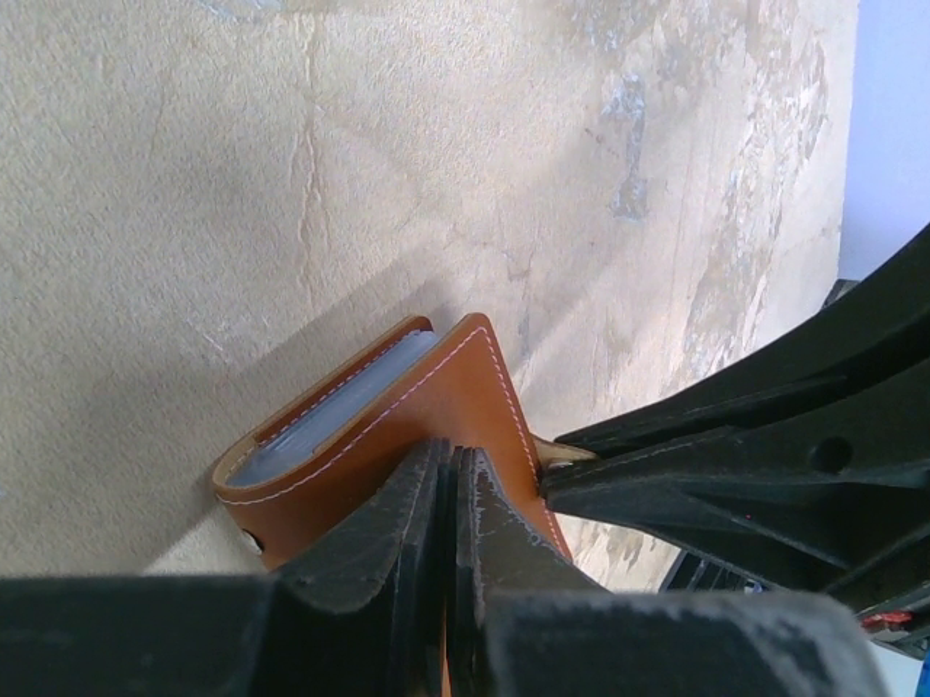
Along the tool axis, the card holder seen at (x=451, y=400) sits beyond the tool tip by 0.013 meters.
